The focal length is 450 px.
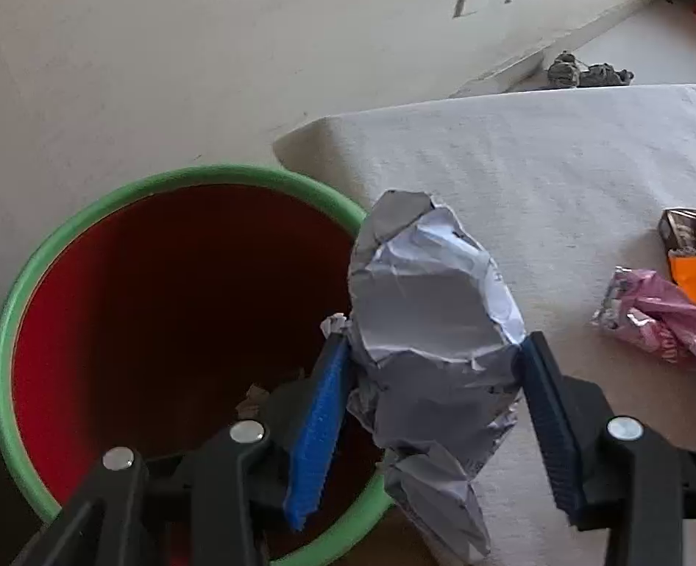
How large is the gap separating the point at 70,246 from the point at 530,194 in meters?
0.31

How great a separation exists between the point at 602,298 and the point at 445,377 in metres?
0.20

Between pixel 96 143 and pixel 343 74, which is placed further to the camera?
pixel 343 74

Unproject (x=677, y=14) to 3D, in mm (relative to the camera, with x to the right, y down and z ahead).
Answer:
(1585, -1326, 1500)

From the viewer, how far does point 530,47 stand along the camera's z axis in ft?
3.24

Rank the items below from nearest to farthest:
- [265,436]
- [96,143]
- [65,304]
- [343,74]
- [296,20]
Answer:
[265,436], [65,304], [96,143], [296,20], [343,74]

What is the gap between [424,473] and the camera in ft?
0.38

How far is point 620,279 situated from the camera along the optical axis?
0.759 ft

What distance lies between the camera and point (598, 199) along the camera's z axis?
29.8cm

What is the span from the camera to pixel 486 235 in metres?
0.28

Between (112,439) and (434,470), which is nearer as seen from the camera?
(434,470)

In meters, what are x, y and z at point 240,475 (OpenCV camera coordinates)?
(-0.020, 0.033, 0.073)

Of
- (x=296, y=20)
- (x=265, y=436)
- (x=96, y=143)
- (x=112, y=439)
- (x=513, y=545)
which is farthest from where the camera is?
(x=296, y=20)

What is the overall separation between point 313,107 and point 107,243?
44.4 cm

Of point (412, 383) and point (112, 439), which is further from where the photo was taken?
point (112, 439)

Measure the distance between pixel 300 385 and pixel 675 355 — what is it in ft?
0.78

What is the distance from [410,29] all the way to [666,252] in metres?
0.56

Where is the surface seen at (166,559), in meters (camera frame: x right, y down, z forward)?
(-0.037, 0.053, 0.070)

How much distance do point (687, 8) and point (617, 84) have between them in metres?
1.49

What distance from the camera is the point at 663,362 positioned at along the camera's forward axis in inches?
9.12

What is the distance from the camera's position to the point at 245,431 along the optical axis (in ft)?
0.28

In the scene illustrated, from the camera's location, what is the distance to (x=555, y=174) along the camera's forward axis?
309 mm

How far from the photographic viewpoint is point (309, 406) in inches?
3.70
